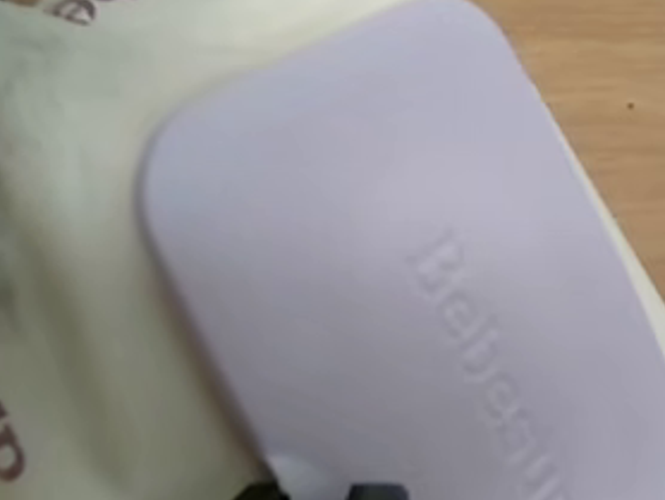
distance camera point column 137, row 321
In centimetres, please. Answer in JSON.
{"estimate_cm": 11.5}
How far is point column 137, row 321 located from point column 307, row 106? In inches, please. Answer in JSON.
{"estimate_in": 1.4}
